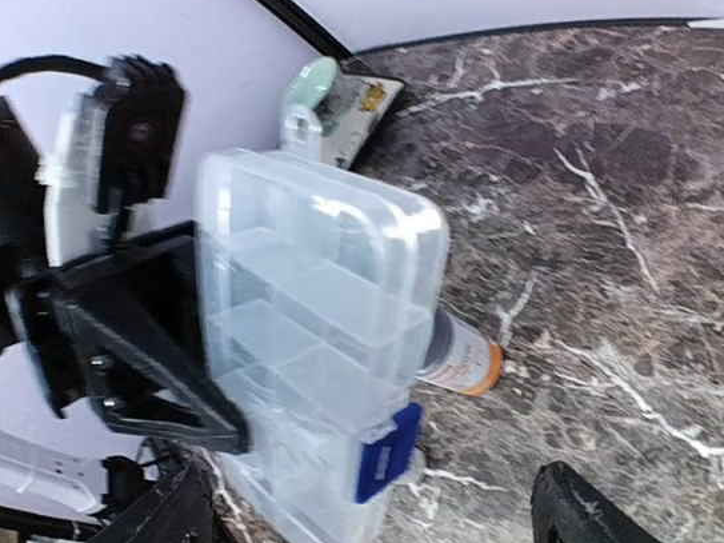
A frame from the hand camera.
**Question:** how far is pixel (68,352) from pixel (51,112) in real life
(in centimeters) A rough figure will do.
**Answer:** 55 centimeters or so.

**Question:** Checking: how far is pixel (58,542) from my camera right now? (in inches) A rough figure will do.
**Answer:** Looks like 28 inches.

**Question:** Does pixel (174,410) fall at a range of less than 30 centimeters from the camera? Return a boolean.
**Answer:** True

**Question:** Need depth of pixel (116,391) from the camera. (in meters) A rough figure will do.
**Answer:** Pixel (116,391) sits about 0.16 meters away.

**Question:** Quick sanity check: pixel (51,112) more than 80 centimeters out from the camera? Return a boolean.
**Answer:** False

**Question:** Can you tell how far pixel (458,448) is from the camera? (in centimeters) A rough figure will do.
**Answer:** I'd estimate 35 centimeters.

